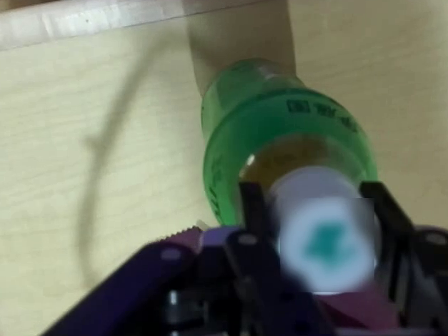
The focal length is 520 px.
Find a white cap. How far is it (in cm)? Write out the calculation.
Pixel: (319, 208)
Edge pixels: (313, 166), (339, 292)
Apparent size = √((339 - 313)² + (292 - 166)²) = 129 px
Physical size ≈ 3.7 cm
Distance from the camera = focal length × physical size / apparent size = 520 × 3.7 / 129 = 14.9 cm
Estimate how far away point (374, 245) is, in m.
0.145
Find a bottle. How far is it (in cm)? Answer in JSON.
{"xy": [288, 144], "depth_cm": 17.6}
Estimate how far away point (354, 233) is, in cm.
14.3
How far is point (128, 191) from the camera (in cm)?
37.2
